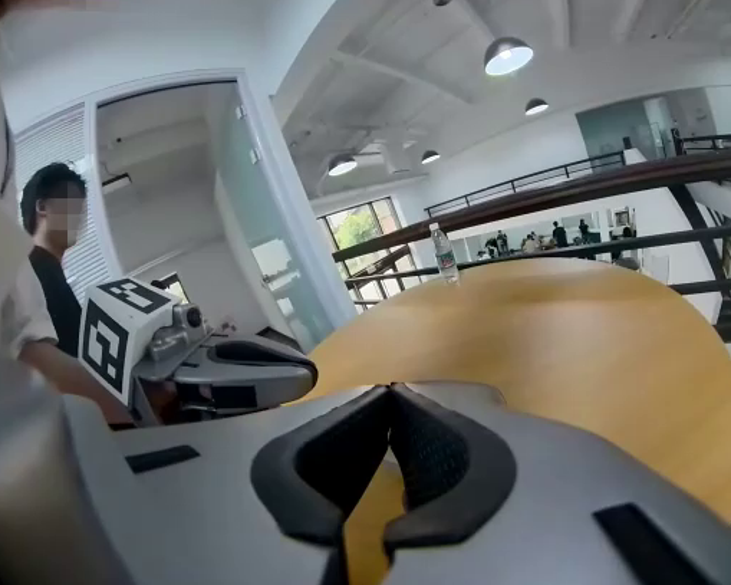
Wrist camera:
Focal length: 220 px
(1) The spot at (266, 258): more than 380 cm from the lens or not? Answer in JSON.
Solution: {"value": false}
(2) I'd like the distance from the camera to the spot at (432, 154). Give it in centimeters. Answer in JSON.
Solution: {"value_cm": 463.3}
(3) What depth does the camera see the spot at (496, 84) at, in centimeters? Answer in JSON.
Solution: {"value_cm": 310.3}
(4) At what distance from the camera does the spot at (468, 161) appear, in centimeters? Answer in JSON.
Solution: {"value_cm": 473.8}
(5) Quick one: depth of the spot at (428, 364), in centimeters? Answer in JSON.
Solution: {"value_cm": 43.2}
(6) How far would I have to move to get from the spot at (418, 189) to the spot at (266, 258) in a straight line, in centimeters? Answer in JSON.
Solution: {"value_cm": 557.9}
